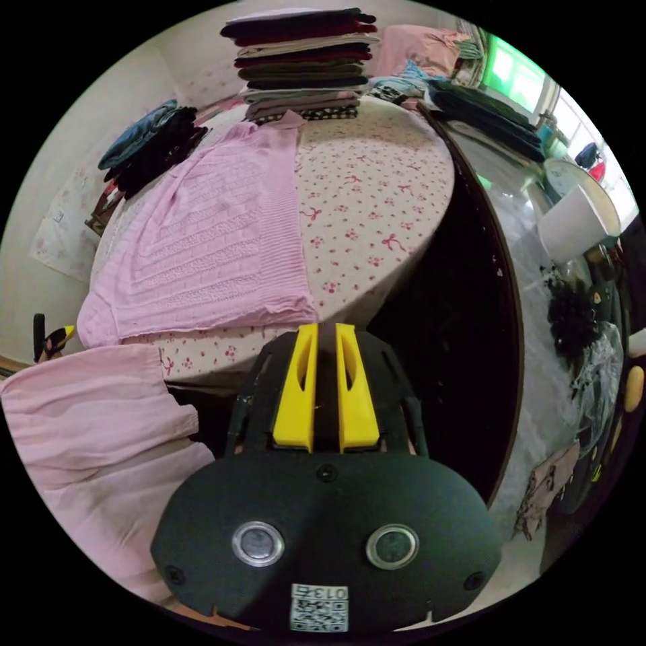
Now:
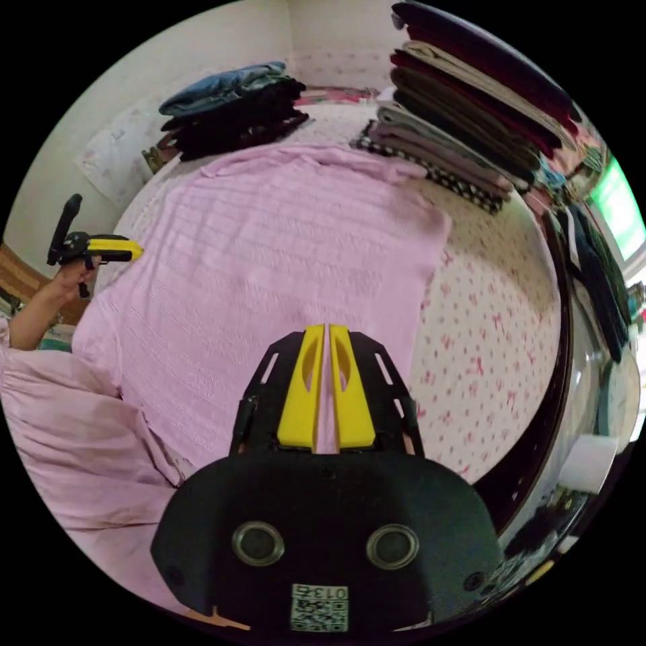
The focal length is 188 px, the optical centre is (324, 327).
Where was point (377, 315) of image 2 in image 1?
[267, 186]
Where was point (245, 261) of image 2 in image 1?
[189, 207]
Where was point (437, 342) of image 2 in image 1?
[312, 180]
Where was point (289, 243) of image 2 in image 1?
[212, 187]
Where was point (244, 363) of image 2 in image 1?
[198, 243]
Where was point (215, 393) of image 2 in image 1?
[184, 272]
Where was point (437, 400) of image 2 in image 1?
[326, 202]
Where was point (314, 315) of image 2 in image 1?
[232, 202]
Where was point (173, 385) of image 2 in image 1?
[157, 292]
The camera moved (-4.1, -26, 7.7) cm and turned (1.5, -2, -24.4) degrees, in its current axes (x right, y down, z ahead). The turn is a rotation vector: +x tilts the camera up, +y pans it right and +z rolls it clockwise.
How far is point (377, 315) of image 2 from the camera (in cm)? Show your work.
In image 1: (267, 186)
Lens distortion: too large to triangulate
Depth by eye ≈ 21.6 cm
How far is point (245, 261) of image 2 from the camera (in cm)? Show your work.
In image 1: (189, 207)
Lens distortion: too large to triangulate
Depth by eye ≈ 24.0 cm
